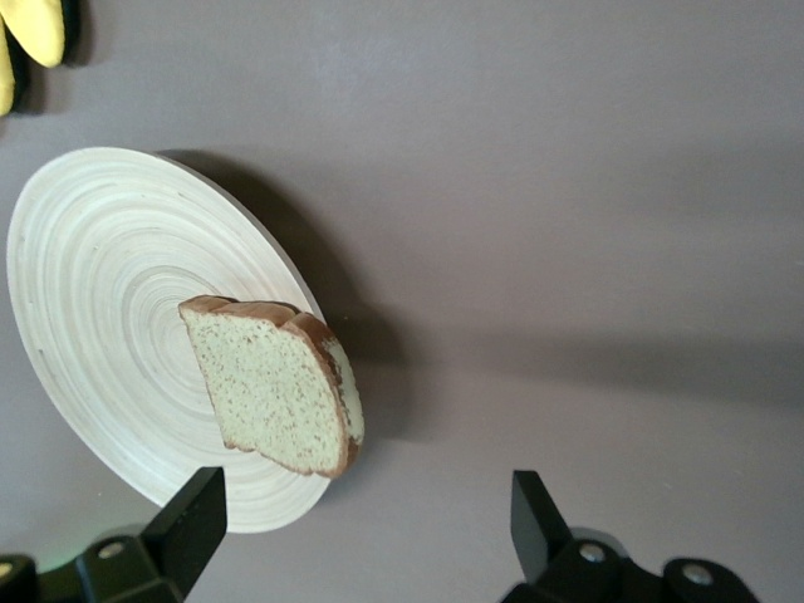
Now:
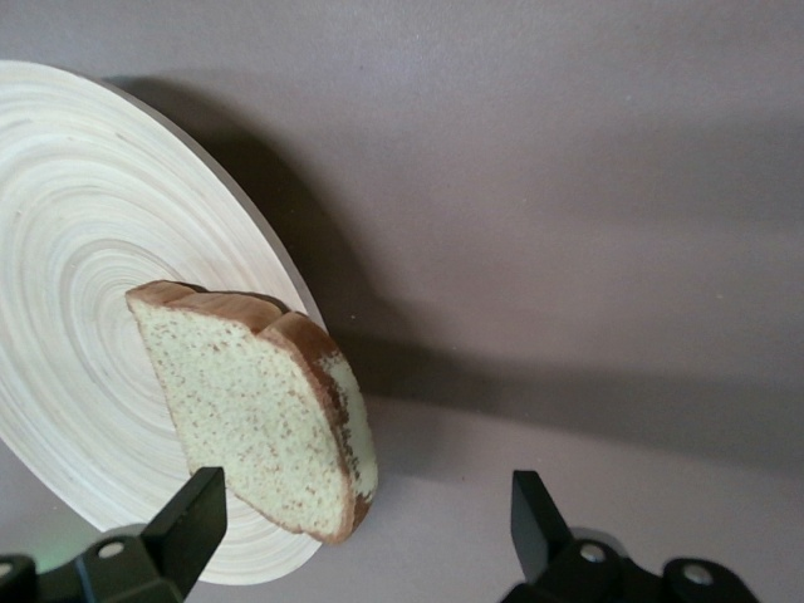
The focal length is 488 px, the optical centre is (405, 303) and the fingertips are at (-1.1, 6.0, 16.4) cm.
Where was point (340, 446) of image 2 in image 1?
[337, 400]
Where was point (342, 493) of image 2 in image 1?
[339, 435]
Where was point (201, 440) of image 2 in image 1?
[234, 413]
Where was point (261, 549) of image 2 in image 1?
[281, 500]
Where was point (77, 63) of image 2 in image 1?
[146, 145]
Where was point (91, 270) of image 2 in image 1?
[148, 289]
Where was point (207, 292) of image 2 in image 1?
[239, 302]
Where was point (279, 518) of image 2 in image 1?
[294, 465]
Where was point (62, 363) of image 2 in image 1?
[120, 363]
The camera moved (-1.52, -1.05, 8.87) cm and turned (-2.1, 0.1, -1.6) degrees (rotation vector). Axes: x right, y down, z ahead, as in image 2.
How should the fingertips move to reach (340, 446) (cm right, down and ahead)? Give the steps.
Same point in image 1: (337, 400)
Lens distortion: small
With the camera's turn undone = (337, 400) rotated by (2.1, -0.1, 1.6) degrees = (334, 380)
Parallax in y = 380 − 446 = -66 px
Pixels from centre = 380 − 303 = 77 px
Depth = (focal length × move down − pixels from centre × move ahead) ÷ parallax = (488 × (-1.05) − 77 × 8.87) ÷ (-66) = (-512.4 − 682.99) ÷ (-66) = -1195.39 ÷ (-66) = 18.1 cm
Right of the camera = (x − centre x) × depth ÷ focal length = (340 − 405) × 18.1 ÷ 488 = -2.4 cm
Down from the camera = (y − centre y) × depth ÷ focal length = (446 − 303) × 18.1 ÷ 488 = 5.3 cm
Offset = (right, down, depth) − fingertips = (-2.4, 5.3, 18.1) − (-1.1, 6.0, 16.4) = (-1.3, -0.7, 1.7) cm
Is that point where the fingertips would close? no
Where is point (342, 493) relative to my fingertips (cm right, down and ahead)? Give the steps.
Same point in image 1: (339, 435)
Lens distortion: small
With the camera's turn undone = (339, 435) rotated by (2.1, -0.1, 1.6) degrees = (335, 414)
Parallax in y = 414 − 493 = -79 px
Pixels from centre = 414 − 303 = 111 px
Depth = (focal length × move down − pixels from centre × move ahead) ÷ parallax = (488 × (-1.05) − 111 × 8.87) ÷ (-79) = (-512.4 − 984.57) ÷ (-79) = -1496.97 ÷ (-79) = 18.9 cm
Right of the camera = (x − centre x) × depth ÷ focal length = (342 − 405) × 18.9 ÷ 488 = -2.4 cm
Down from the camera = (y − centre y) × depth ÷ focal length = (493 − 303) × 18.9 ÷ 488 = 7.4 cm
Offset = (right, down, depth) − fingertips = (-2.4, 7.4, 18.9) − (-1.1, 6.0, 16.4) = (-1.3, 1.4, 2.5) cm
Is that point where the fingertips would close? no
